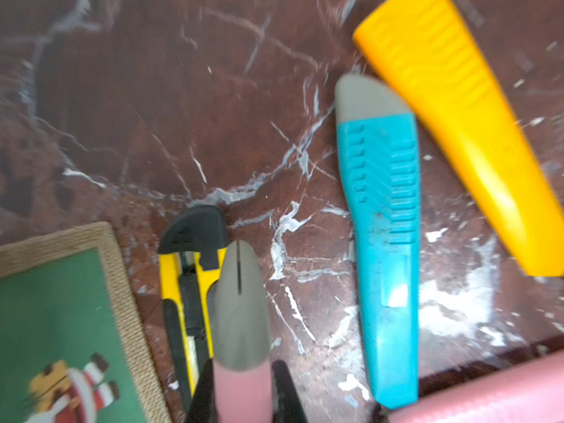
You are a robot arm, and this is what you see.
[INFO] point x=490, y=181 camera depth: 13.3 cm
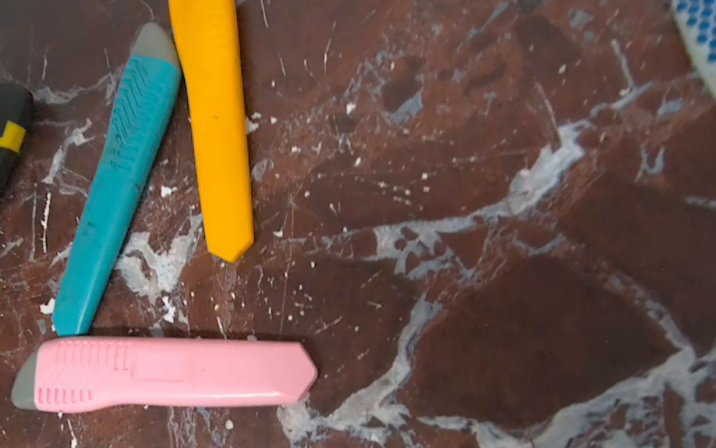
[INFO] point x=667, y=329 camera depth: 19.9 cm
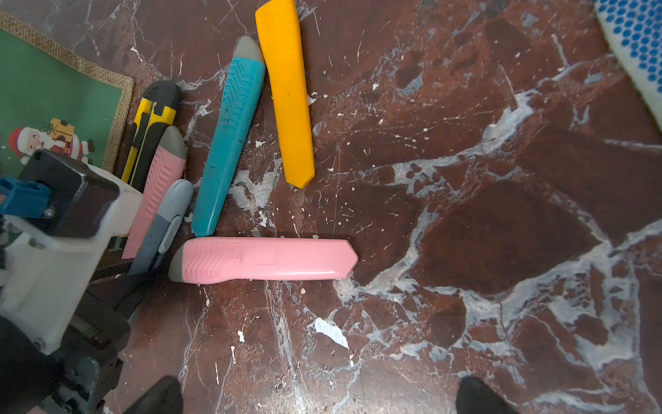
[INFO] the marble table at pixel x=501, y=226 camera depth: 17.7 cm
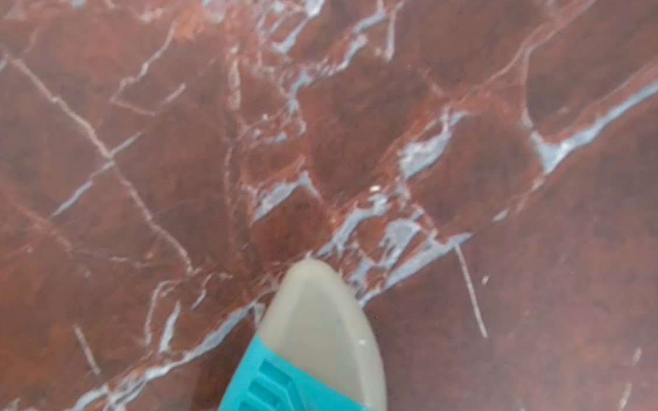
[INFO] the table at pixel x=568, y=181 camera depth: 10.2 cm
